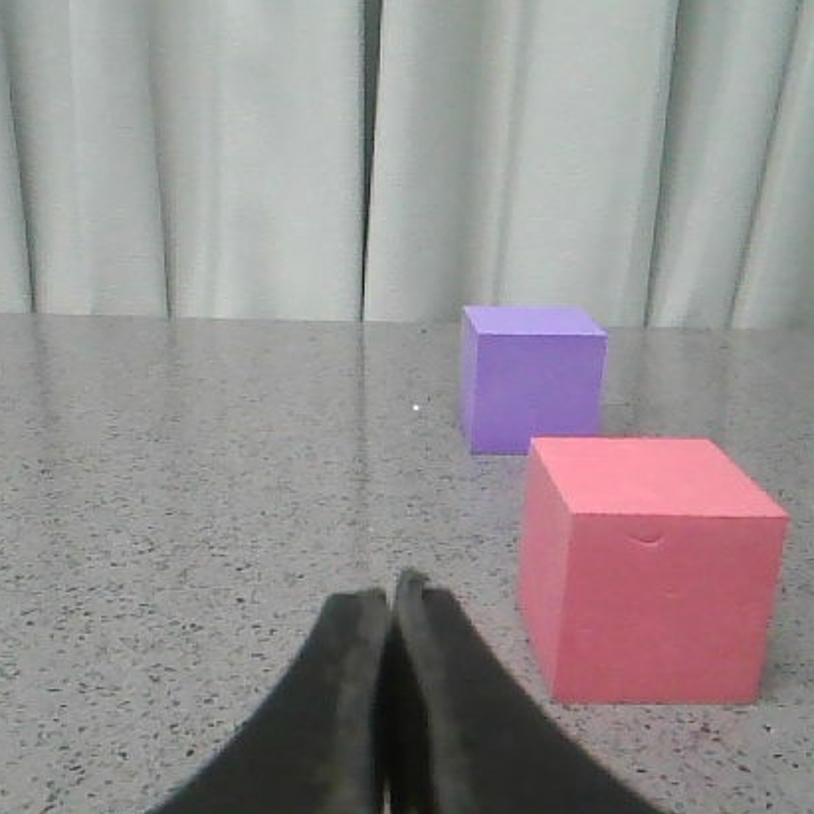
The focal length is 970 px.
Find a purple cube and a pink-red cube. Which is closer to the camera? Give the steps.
Purple cube: at (529, 359), depth ≈ 45.2 cm
Pink-red cube: at (652, 541), depth ≈ 26.3 cm
Comparison: 26.3 < 45.2
Answer: pink-red cube
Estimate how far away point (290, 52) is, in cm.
66.2
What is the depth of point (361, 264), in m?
0.716
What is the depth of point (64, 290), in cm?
71.9
